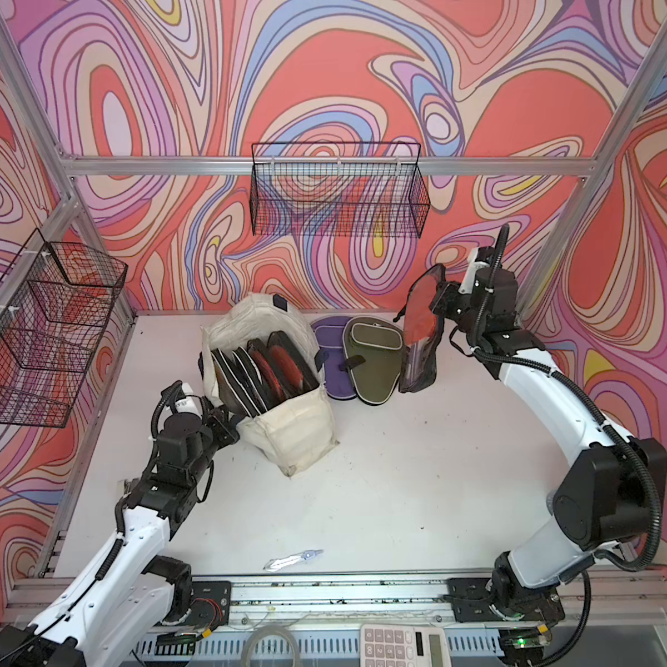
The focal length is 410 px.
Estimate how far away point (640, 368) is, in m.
0.810
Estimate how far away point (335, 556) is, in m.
0.800
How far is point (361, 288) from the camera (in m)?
1.214
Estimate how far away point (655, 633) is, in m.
0.726
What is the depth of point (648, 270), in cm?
79.2
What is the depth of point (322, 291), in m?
1.217
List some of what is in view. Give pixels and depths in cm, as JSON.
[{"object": "small foil wrapper", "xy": [277, 563], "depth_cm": 79.3}]
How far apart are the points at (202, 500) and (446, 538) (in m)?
0.493
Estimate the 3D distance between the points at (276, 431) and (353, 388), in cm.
31.8
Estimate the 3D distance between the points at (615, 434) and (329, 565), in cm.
56.0
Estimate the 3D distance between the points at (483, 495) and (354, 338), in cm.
48.3
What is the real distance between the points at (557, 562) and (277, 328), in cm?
68.7
